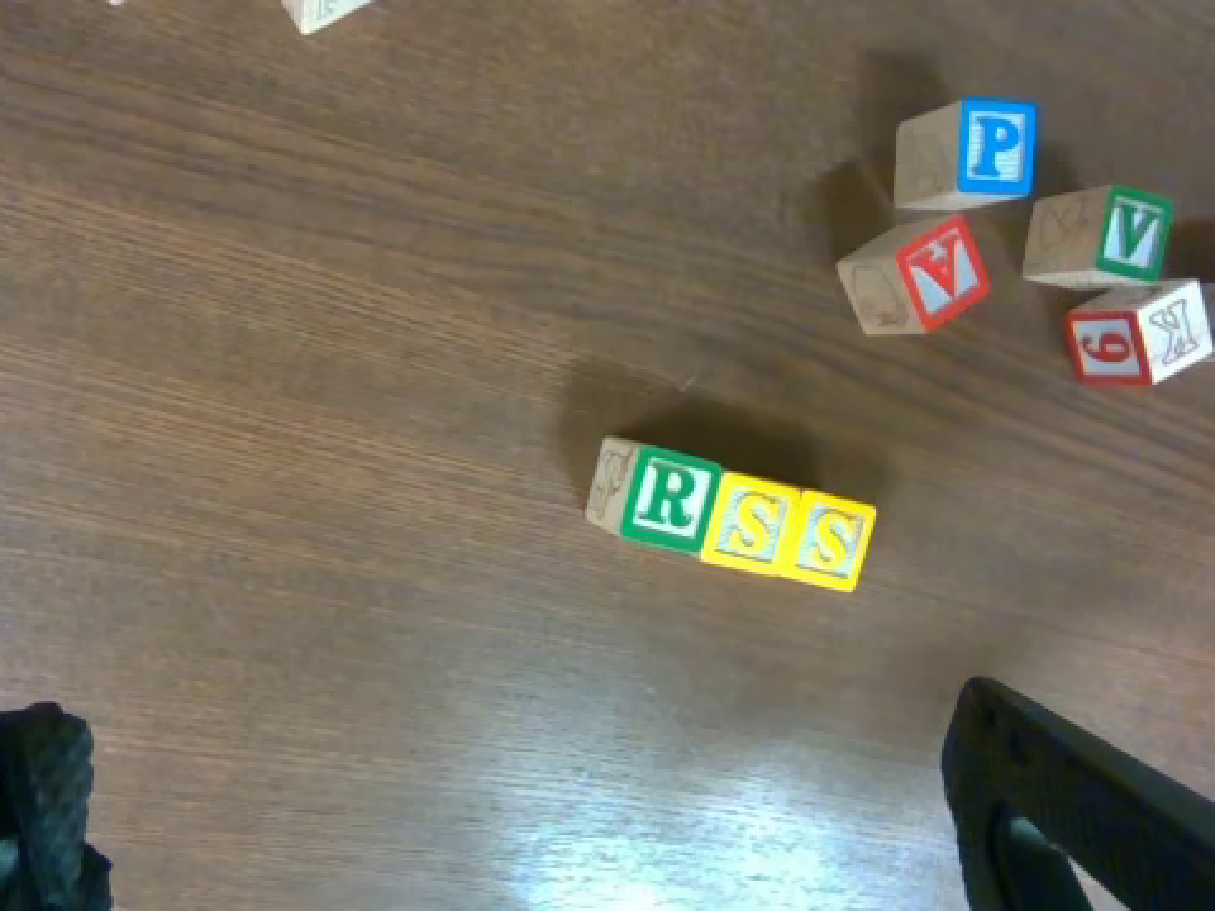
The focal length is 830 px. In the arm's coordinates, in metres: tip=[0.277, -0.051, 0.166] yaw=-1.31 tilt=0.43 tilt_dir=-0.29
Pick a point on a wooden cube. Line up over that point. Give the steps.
Wooden cube: at (915, 279)
Going straight down, the gripper lands at: (361, 509)
Gap right in the picture: about 0.182 m
Gap up in the picture: about 0.077 m
Picture right, in the arm's axes = (cos(yaw), sin(yaw)) = (cos(-1.31), sin(-1.31)) = (0.258, -0.966)
Picture up, in the arm's axes = (-sin(yaw), cos(yaw)) = (0.966, 0.258)
Move = gap right * picture right + gap up * picture up = 0.182 * (0.258, -0.966) + 0.077 * (0.966, 0.258) = (0.121, -0.156) m
Target = tip + move = (0.277, -0.051) + (0.121, -0.156) = (0.398, -0.207) m
Distance to move = sqrt(0.121^2 + (-0.156)^2) = 0.197 m
Lined up already (within 0.02 m)? 0.197 >= 0.02, so no
